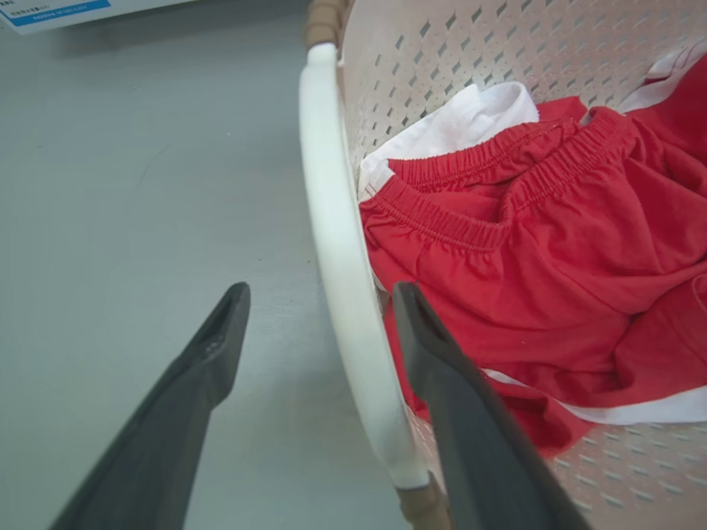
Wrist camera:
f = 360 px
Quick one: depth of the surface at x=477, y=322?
0.179 metres.

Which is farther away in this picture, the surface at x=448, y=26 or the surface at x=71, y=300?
The surface at x=71, y=300.

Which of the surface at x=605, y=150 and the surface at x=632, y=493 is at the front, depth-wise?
The surface at x=632, y=493.

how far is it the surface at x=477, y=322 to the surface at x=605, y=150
0.100 metres.

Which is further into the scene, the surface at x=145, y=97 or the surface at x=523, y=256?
The surface at x=145, y=97.

